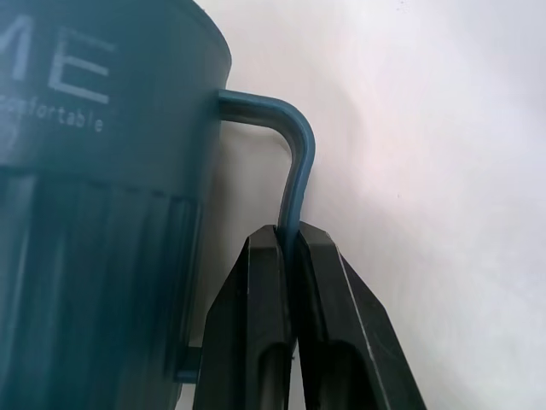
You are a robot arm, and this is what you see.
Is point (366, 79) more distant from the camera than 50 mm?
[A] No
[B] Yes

B

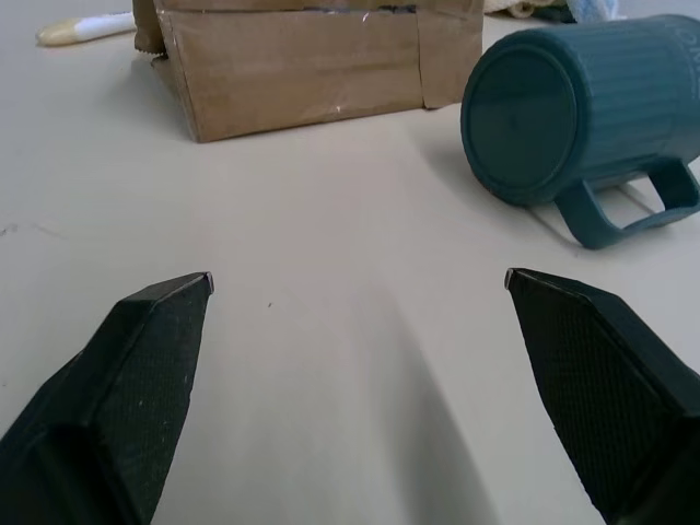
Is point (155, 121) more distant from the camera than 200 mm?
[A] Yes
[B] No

A

